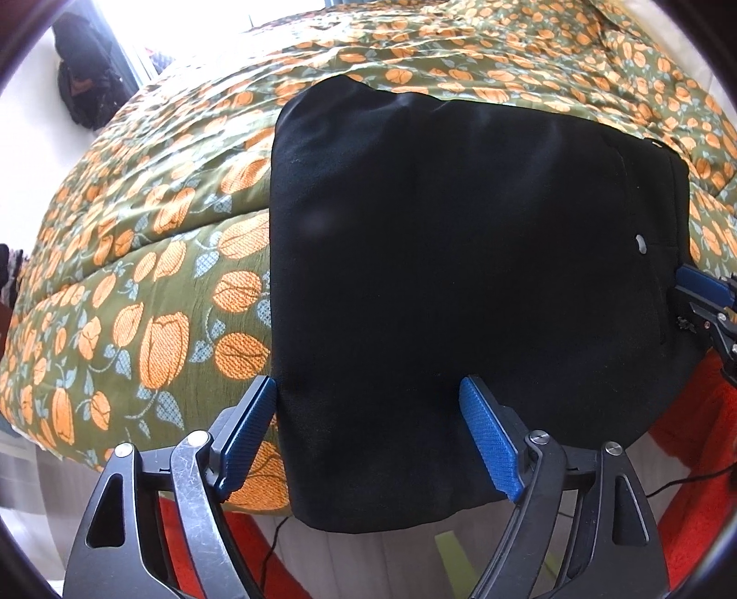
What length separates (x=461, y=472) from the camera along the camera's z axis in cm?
10.1

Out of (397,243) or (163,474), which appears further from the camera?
(397,243)

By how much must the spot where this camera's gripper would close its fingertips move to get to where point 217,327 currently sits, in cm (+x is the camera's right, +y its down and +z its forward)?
(-7.8, -2.2, 0.6)

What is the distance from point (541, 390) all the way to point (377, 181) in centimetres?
12.5

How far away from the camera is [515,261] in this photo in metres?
0.119

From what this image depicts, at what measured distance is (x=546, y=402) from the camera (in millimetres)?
104

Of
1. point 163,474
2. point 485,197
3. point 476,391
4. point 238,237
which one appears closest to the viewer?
point 163,474

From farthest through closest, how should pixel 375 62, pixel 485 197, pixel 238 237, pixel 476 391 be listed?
pixel 375 62, pixel 238 237, pixel 485 197, pixel 476 391

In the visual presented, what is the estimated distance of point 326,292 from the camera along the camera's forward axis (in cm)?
11.9

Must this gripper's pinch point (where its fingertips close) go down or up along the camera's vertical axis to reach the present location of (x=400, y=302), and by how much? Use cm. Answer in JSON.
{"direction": "up", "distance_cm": 3.5}

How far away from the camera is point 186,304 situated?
5.74 inches

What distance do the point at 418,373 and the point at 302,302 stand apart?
57mm

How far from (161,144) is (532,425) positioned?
485mm

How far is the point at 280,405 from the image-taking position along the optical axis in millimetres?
111

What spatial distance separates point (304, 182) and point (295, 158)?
2.3cm

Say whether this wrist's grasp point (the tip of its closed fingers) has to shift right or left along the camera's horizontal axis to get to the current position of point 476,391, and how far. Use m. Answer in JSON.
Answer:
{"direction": "right", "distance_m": 0.042}

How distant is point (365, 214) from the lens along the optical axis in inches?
4.95

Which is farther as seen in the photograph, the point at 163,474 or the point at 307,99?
the point at 307,99

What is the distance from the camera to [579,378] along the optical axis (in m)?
0.103

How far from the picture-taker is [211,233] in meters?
0.175

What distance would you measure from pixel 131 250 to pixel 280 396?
0.214 metres

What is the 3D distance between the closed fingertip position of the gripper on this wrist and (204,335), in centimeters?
8.8

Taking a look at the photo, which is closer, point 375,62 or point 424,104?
point 424,104

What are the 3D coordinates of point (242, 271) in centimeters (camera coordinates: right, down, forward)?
(-7.0, -1.8, 15.1)

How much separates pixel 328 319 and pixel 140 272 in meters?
0.171

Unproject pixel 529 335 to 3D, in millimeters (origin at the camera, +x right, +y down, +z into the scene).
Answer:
(74, 15, 113)

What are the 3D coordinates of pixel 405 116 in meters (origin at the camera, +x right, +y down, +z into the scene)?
(0.023, -0.109, 0.139)
